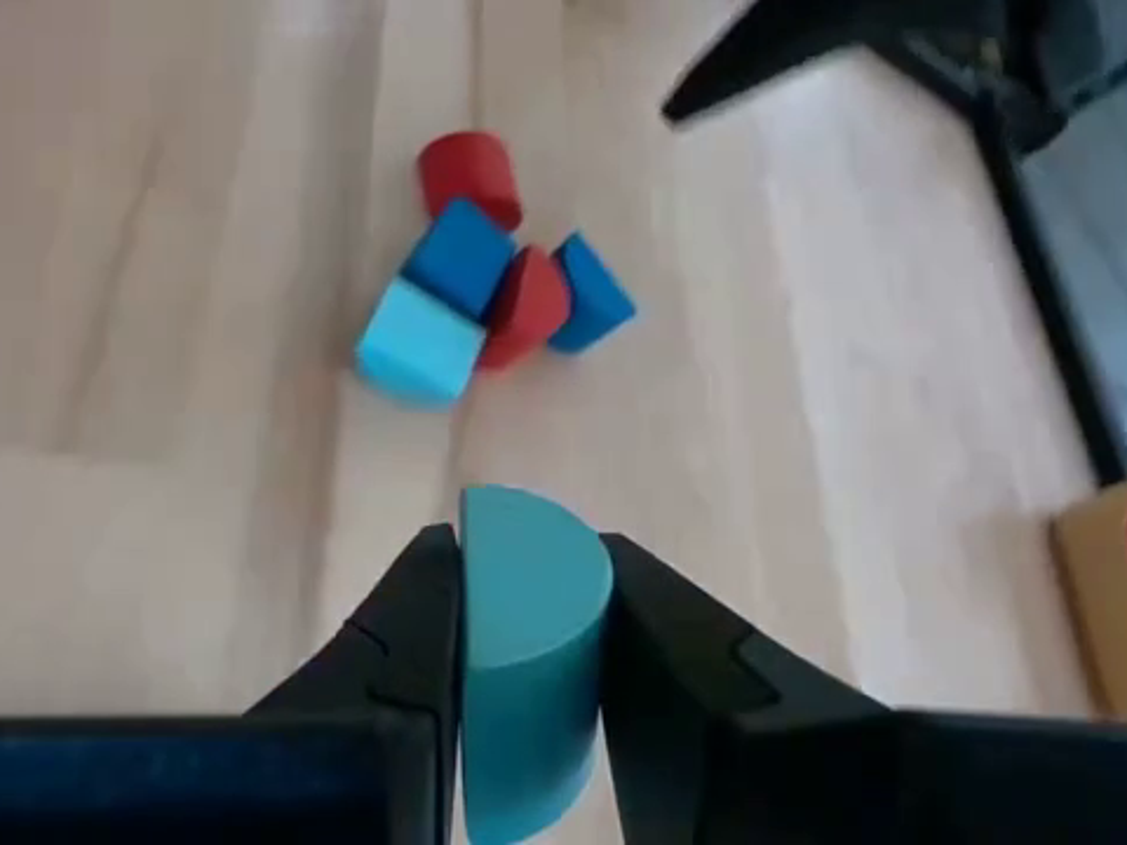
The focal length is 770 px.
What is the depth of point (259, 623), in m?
0.20
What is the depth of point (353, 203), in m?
0.27
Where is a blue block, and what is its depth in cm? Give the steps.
Position in the image: (461, 257)
Edges: (427, 232), (498, 279)
Span in pixels = √((498 − 427)² + (279 − 232)²) = 85 px
Real span ≈ 2.9 cm
Distance = focal length × real span ÷ span in pixels = 770 × 2.9 ÷ 85 = 26.3 cm
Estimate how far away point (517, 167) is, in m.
0.33
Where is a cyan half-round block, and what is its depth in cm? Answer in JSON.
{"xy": [538, 576], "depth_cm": 8.8}
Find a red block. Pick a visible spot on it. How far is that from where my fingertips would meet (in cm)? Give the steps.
Where the fingertips would meet: at (526, 555), depth ≈ 10.9 cm
Red block: at (466, 160), depth ≈ 28.5 cm
Ahead = object depth − fingertip depth = 28.5 − 10.9 = 17.6 cm
Right of the fingertips ≈ -0.5 cm
Down from the fingertips ≈ -11.7 cm
Straight-line distance = √(ahead² + right² + down²) = √(17.6² + (-0.5)² + (-11.7)²) = 21.1 cm
